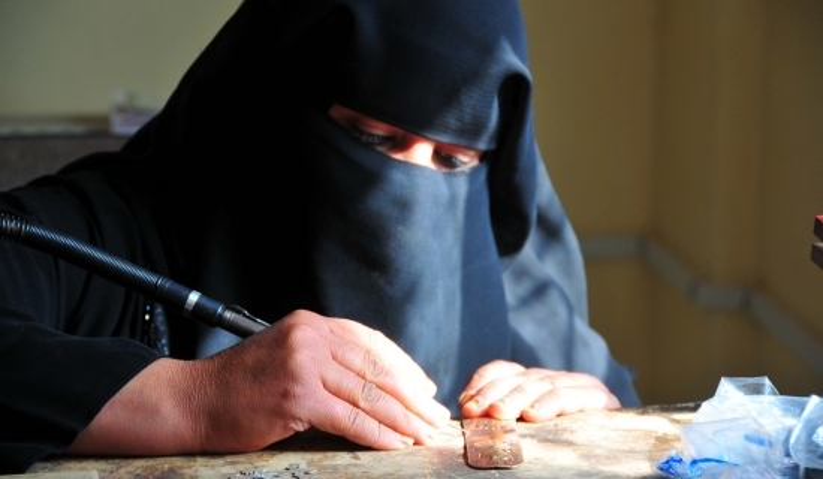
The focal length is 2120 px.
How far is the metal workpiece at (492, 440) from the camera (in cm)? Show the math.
Edge pixels: (464, 446), (521, 447)
Physical size ≈ 3.5 cm
Apparent size = sqrt((521 - 464)^2 + (447 - 446)^2) = 57 px
Depth = focal length * physical size / apparent size = 2120 * 3.5 / 57 = 130.2 cm
